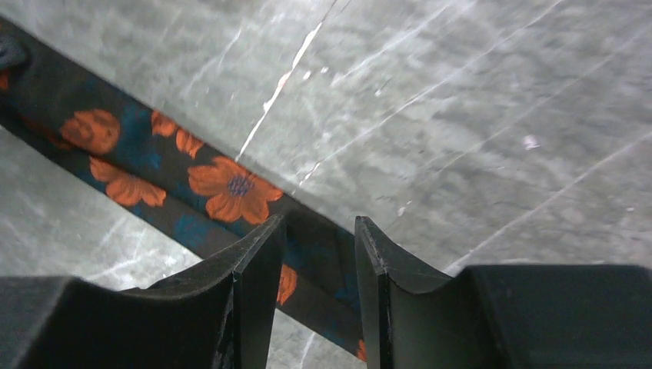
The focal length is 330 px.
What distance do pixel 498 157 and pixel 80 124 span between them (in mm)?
215

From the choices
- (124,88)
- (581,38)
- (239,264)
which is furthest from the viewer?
(124,88)

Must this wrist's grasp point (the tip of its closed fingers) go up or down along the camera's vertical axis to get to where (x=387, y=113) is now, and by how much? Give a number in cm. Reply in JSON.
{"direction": "up", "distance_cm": 5.3}

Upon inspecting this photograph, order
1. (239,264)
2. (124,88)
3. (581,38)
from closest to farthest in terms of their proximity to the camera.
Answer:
(239,264) < (581,38) < (124,88)

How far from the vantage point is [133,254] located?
7.02 inches

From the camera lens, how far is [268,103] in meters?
0.168

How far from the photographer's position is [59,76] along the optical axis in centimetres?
17.6

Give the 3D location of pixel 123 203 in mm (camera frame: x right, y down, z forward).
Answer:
(-112, 11, 177)

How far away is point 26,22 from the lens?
0.584 feet

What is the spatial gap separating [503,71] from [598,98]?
1.76 inches

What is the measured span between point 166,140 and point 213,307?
0.134 metres

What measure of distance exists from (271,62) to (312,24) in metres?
0.027

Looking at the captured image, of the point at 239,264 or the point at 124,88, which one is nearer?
the point at 239,264

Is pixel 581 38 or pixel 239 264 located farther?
pixel 581 38

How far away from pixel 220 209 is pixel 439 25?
14.1cm

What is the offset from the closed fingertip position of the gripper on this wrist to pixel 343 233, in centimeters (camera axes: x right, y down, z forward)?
(1.1, 0.6, 1.7)

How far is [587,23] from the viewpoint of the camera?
15.3 centimetres

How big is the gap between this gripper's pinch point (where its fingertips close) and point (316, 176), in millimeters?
28

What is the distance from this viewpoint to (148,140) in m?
0.173

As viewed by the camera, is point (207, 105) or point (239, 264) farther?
point (207, 105)

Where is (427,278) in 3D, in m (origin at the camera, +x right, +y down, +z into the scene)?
(0.022, 0.022, 0.075)

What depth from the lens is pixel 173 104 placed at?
0.566ft

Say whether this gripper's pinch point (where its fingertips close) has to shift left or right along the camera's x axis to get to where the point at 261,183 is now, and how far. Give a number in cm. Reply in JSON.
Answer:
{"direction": "left", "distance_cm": 3.0}

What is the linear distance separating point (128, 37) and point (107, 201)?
0.289 ft

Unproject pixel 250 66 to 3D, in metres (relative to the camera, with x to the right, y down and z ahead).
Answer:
(-0.041, -0.059, 0.168)

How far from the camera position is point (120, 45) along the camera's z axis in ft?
0.570

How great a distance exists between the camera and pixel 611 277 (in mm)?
33
